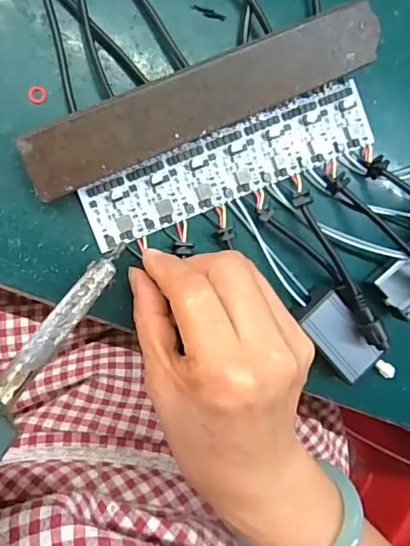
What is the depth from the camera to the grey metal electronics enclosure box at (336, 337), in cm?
28.5
